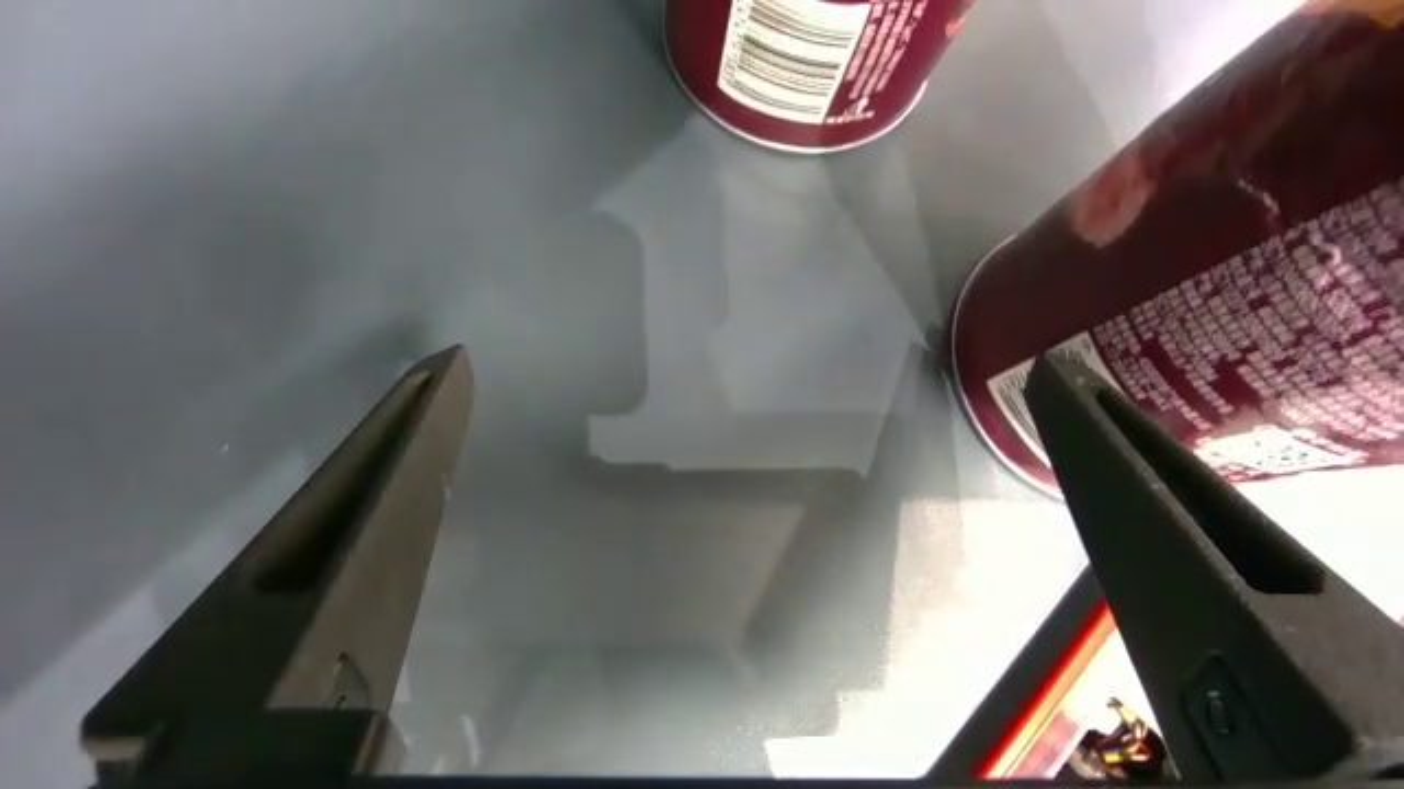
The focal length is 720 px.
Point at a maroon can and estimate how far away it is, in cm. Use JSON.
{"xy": [801, 69], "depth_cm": 14.0}
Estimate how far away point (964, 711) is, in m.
0.142
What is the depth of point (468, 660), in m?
0.137
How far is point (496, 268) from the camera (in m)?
0.156
